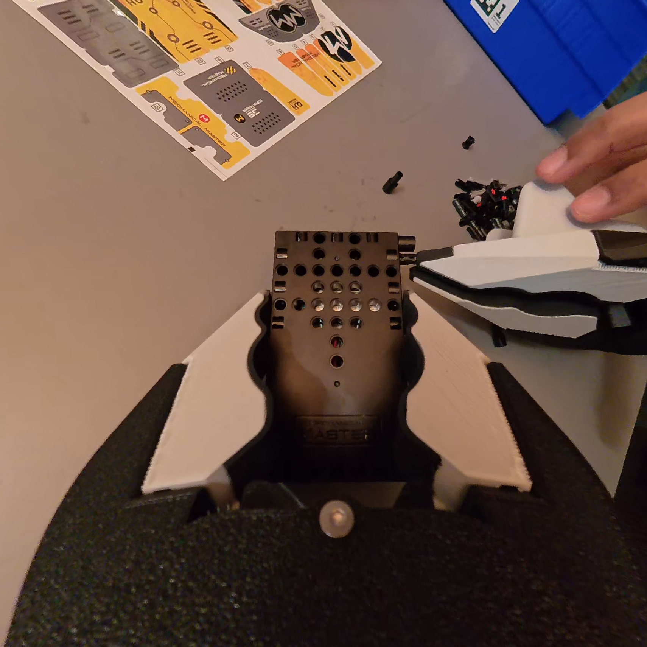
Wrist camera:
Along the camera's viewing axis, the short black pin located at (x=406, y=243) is 14.0 centimeters out.
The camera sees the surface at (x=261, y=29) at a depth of 21.0 centimeters.
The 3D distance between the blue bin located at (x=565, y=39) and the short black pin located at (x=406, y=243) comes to 33.7 centimeters.
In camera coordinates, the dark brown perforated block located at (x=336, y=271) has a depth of 13.8 centimeters.
